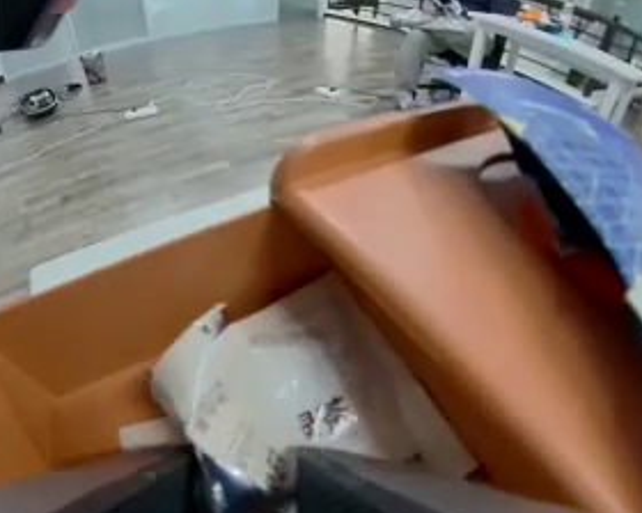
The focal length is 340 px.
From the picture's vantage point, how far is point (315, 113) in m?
2.239

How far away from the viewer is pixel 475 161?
0.443 feet

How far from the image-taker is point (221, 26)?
4.512 meters

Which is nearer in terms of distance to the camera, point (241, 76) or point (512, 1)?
point (512, 1)

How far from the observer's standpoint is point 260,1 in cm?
463.3

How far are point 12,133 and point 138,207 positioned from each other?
5.727 ft

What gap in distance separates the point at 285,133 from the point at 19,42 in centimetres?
196.9

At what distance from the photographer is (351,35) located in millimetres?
4293

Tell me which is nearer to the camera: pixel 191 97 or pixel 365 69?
pixel 191 97

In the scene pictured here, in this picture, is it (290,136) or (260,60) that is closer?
(290,136)

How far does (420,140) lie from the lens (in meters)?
0.134

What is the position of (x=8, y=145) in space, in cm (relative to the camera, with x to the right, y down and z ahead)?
(-216.2, -84.6, 179.4)

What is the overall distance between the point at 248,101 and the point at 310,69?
3.215 ft

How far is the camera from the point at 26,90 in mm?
2644

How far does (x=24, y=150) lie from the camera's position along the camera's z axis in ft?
5.707

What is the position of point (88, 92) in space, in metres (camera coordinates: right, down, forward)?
(-1.958, -1.485, 2.449)

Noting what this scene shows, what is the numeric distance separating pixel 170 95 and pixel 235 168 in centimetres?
129.2
